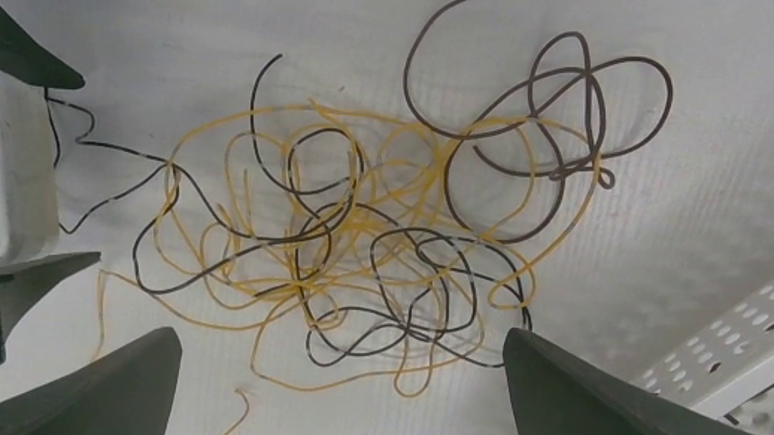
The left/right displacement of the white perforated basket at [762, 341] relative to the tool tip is 14.5 cm to the right.
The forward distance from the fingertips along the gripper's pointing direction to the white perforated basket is 2.3 cm.
